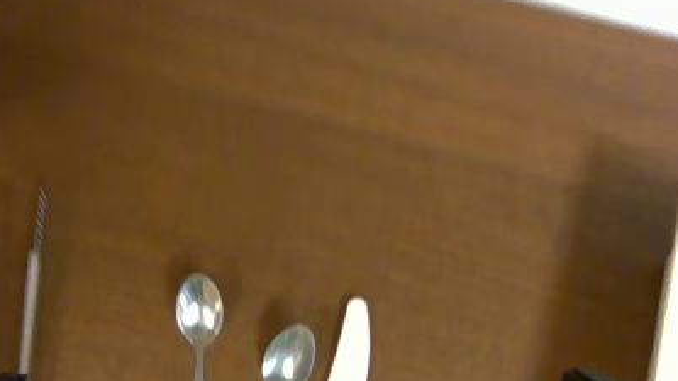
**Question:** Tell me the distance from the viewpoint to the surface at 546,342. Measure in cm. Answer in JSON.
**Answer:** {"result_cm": 35.1}

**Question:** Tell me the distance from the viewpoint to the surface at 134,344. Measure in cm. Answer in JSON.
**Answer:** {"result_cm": 31.7}

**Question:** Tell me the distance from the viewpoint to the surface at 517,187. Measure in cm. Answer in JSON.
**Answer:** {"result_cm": 39.0}

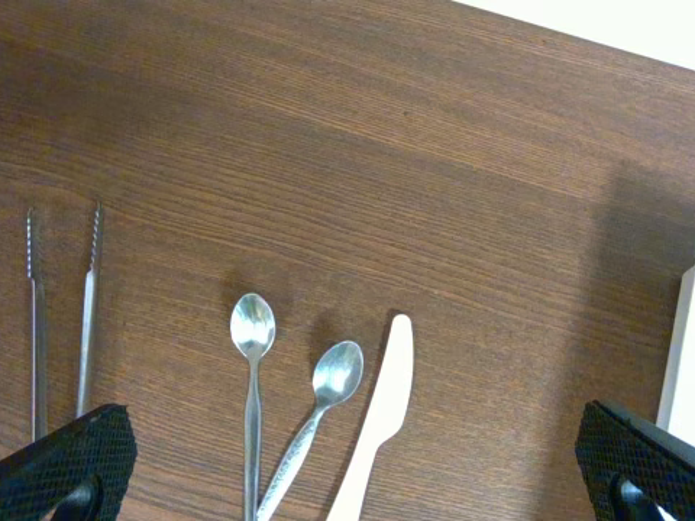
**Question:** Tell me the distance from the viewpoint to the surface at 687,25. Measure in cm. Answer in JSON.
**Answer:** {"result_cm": 35.9}

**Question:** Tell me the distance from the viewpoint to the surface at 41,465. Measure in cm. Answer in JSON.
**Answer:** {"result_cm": 7.0}

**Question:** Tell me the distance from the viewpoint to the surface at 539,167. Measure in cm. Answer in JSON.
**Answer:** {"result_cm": 35.5}

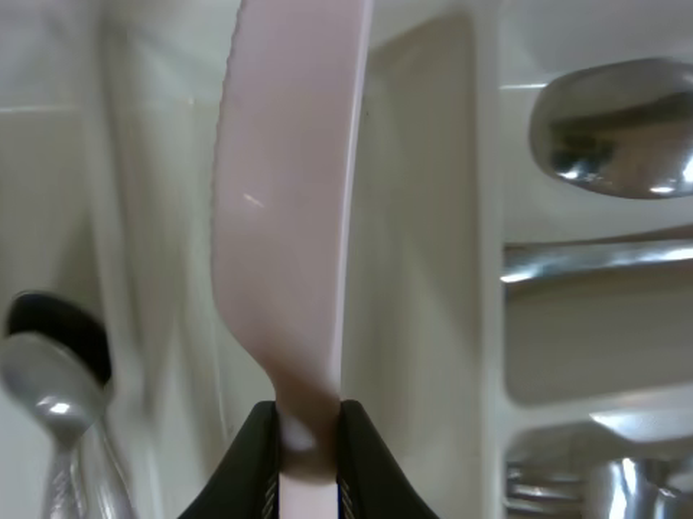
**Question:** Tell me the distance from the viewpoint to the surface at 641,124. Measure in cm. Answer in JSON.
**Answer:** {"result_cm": 15.5}

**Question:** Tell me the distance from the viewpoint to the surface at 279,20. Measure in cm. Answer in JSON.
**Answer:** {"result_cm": 7.4}

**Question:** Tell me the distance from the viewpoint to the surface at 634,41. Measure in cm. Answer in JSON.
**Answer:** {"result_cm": 14.4}

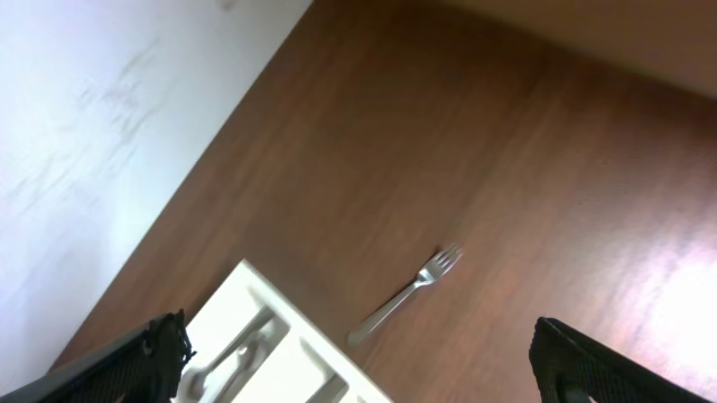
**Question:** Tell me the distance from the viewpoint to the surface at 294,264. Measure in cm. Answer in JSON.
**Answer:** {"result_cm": 53.0}

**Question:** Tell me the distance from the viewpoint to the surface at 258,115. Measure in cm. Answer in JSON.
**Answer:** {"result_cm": 61.5}

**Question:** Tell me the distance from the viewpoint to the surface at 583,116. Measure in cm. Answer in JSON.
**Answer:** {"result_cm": 50.5}

